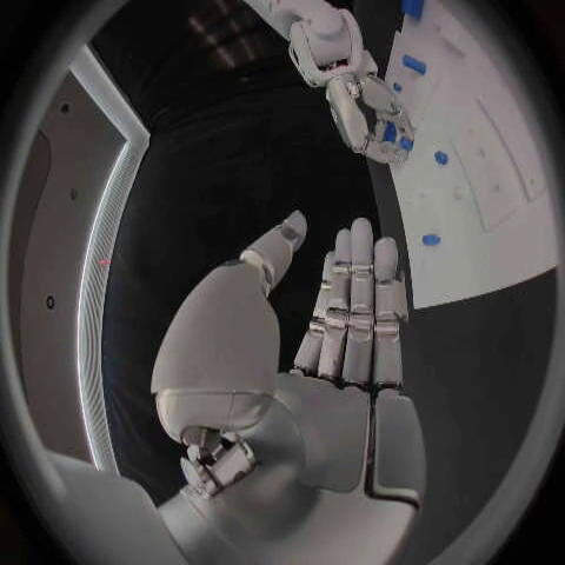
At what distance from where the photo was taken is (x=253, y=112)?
0.839 metres

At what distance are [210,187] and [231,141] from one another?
294 millimetres

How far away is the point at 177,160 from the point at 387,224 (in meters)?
1.255

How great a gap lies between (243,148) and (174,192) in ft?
1.520

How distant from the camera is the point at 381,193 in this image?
393mm

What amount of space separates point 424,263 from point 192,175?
1.097 meters

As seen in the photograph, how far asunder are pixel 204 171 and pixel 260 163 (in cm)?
34.9

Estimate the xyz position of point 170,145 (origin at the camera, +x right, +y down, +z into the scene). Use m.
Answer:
(-0.909, -0.865, 0.892)

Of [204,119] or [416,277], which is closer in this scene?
[416,277]

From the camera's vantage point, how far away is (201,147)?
83.4 centimetres

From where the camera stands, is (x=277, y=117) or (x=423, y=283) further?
(x=277, y=117)

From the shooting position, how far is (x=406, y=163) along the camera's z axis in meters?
0.228

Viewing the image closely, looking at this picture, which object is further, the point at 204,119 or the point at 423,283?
the point at 204,119

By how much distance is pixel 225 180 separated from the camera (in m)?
0.754

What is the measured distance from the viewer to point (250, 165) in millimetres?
756

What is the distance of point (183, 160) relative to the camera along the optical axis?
2.730ft

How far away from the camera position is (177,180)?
0.800 meters

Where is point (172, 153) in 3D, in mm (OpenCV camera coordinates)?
(-835, -763, 866)

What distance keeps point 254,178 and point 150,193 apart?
2.611ft

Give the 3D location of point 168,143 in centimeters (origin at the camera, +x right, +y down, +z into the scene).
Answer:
(-94.0, -90.1, 90.2)

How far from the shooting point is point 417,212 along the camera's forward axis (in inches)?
8.68
